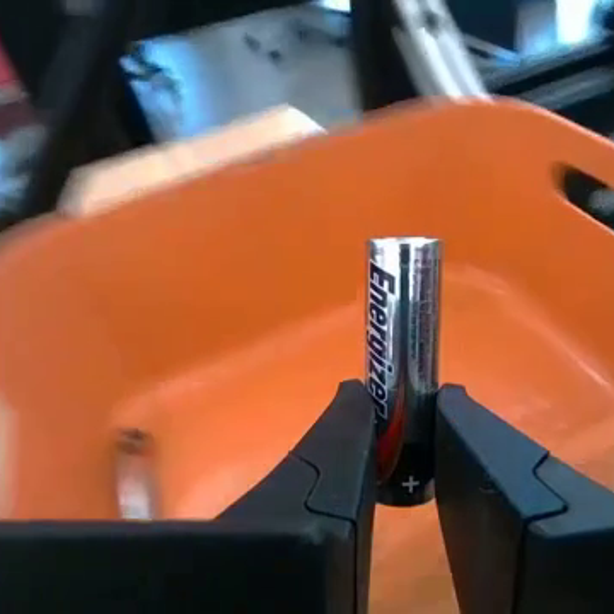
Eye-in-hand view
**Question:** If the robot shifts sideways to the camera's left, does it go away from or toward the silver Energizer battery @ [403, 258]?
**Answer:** Away from.

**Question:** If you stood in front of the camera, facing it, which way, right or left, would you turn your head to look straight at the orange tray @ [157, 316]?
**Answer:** Right.

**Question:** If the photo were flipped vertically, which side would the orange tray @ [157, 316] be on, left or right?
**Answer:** Left.

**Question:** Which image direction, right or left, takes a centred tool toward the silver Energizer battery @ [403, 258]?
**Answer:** Right.

